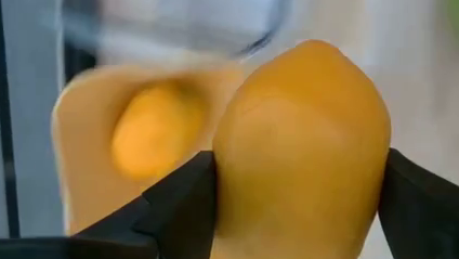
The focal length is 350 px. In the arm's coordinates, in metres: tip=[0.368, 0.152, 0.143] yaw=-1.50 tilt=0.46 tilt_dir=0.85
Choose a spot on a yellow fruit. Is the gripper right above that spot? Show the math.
Yellow fruit: at (302, 134)
Spot straight below the gripper: (296, 168)
Offset right in the image ≈ 0.008 m
Offset up in the image ≈ 0.013 m
Image right, in the arm's axes = (cos(yaw), sin(yaw)) = (cos(-1.50), sin(-1.50)) = (0.071, -0.997)
Image up, in the arm's axes = (-sin(yaw), cos(yaw)) = (0.997, 0.071)
Move = offset right × image right + offset up × image up = 0.008 × (0.071, -0.997) + 0.013 × (0.997, 0.071) = (0.014, -0.007) m
Target = tip + move = (0.368, 0.152) + (0.014, -0.007) = (0.382, 0.145) m
Length of the move = √(0.014² + (-0.007)²) = 0.016 m
Lined up (within 0.02 m)? 0.016 < 0.02, so yes
